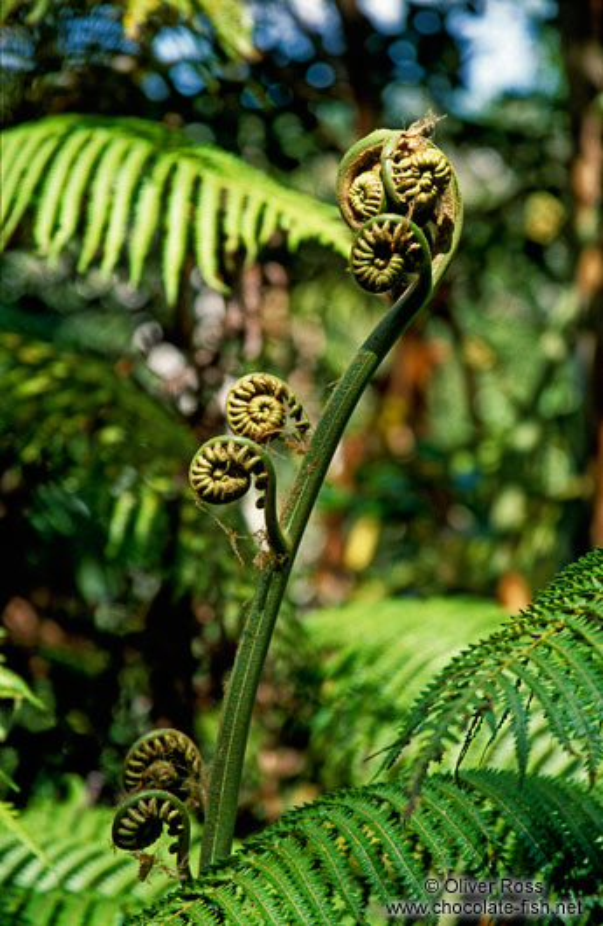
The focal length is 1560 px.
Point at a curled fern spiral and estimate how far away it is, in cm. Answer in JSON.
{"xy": [399, 207], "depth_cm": 80.2}
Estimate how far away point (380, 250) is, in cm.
80.2
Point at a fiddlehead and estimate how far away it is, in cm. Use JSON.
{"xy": [409, 292], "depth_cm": 80.1}
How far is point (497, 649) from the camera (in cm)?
78.8
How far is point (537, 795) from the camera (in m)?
0.915
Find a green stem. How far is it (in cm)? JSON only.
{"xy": [278, 577], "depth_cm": 80.3}
